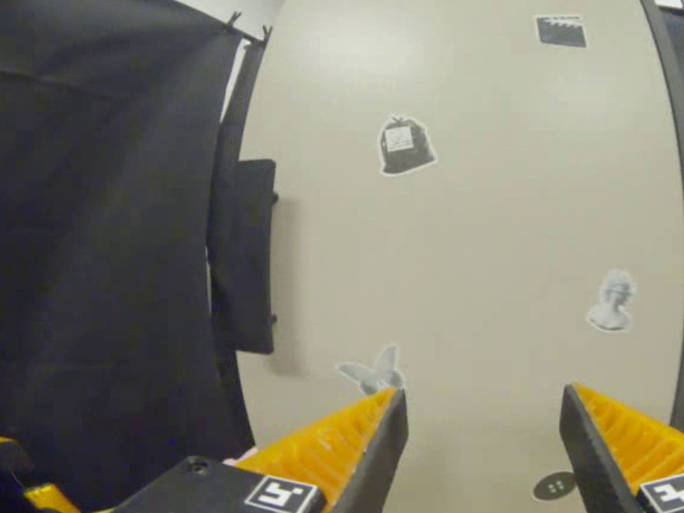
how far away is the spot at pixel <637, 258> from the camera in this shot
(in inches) Approx. 8.6 inches
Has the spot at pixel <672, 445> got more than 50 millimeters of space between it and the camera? Yep
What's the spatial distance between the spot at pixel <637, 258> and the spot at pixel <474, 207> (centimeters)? Approx. 13.6 centimeters
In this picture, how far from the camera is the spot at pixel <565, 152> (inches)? Approx. 9.5 inches
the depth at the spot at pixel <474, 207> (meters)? Approx. 0.269 meters
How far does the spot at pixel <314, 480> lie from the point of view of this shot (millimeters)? Approx. 93 millimeters
